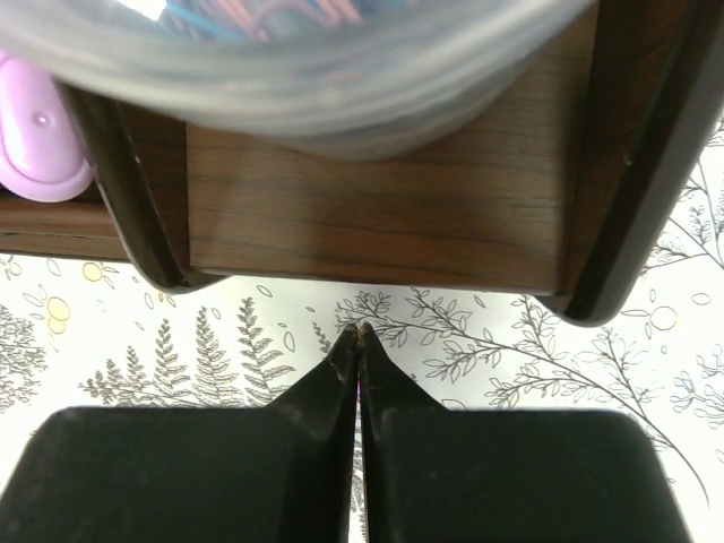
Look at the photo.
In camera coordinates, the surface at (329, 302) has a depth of 6.8 inches.
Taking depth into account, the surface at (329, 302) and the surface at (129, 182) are 4.3 inches apart.
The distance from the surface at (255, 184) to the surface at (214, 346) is 4.8 inches.
